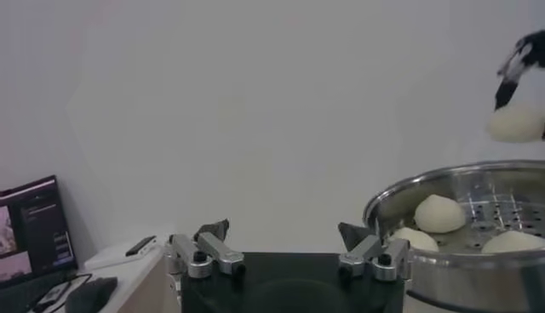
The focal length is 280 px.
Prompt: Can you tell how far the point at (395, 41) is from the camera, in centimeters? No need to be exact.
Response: 63 centimeters

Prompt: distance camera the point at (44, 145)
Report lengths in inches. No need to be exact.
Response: 29 inches

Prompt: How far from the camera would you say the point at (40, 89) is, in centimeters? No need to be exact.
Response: 72 centimeters

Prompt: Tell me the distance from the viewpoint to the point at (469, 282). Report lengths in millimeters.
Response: 292 millimeters

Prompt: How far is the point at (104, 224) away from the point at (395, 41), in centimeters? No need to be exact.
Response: 87 centimeters

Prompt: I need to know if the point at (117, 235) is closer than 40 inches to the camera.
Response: Yes

